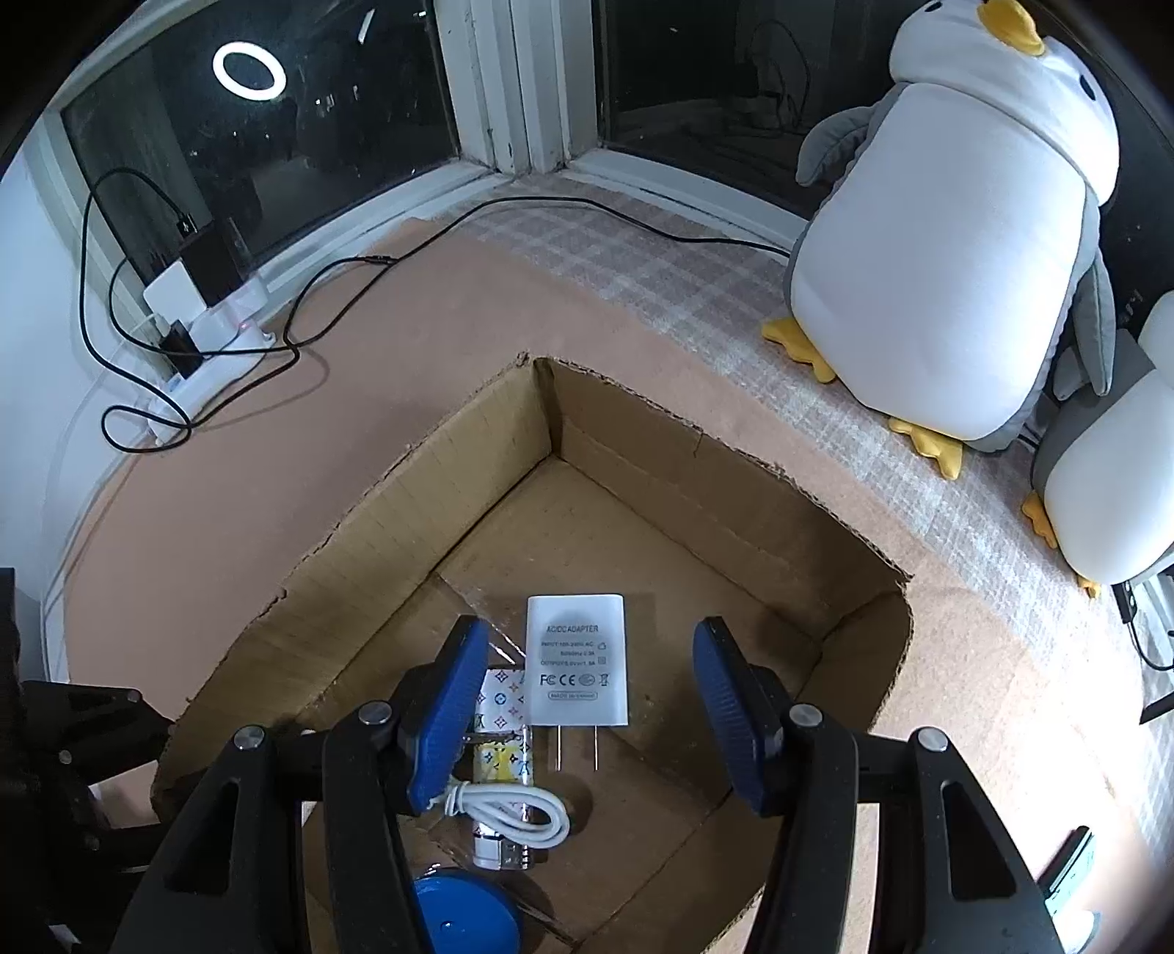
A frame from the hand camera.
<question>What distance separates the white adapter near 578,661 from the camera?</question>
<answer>14.6 centimeters</answer>
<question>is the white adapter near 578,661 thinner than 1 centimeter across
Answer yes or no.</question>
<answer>no</answer>
